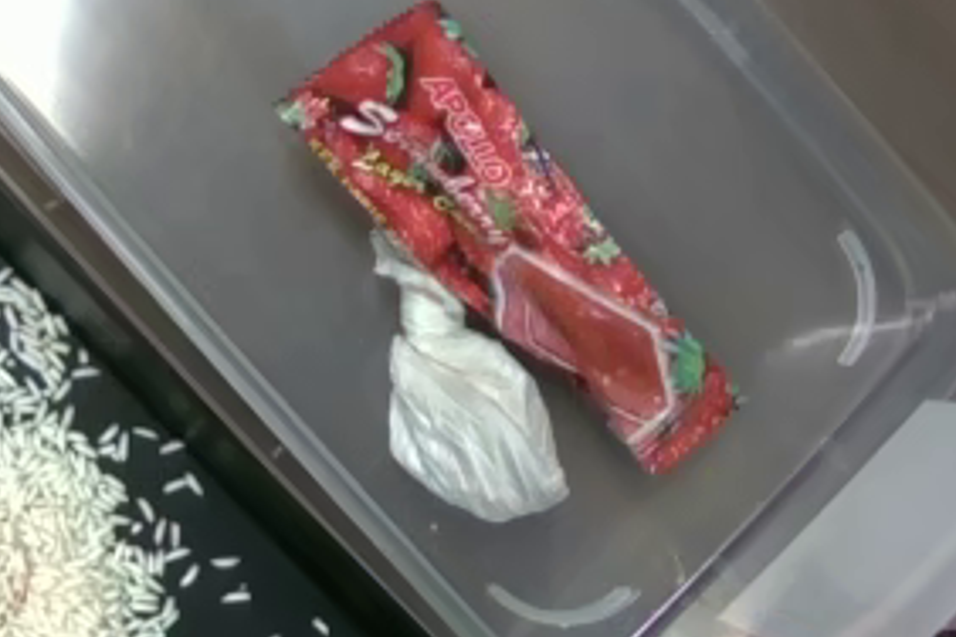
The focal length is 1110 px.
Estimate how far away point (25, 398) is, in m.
0.27
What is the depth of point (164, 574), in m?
0.27
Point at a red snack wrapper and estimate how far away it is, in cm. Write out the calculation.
Position in the image: (405, 116)
Edges: (351, 48), (687, 452)
Apparent size = sqrt((687 - 351)^2 + (452 - 48)^2) = 525 px
Real size ≈ 13.5 cm
Distance from the camera = focal length * real size / apparent size = 1110 * 13.5 / 525 = 28.5 cm
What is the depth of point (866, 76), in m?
0.30
